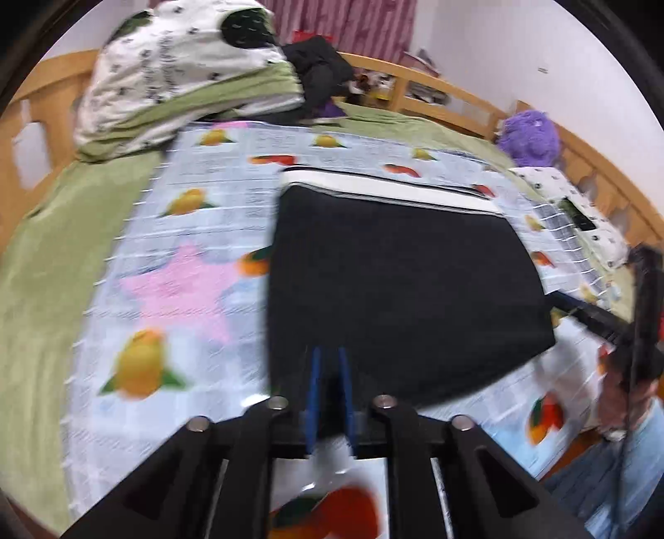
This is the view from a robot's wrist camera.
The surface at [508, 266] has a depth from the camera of 259mm.
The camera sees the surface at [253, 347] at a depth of 194mm.
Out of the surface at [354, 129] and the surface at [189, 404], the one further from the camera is the surface at [354, 129].
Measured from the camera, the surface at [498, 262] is 259mm away.
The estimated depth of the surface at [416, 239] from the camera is 255mm.
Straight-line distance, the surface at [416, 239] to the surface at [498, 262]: 115mm.
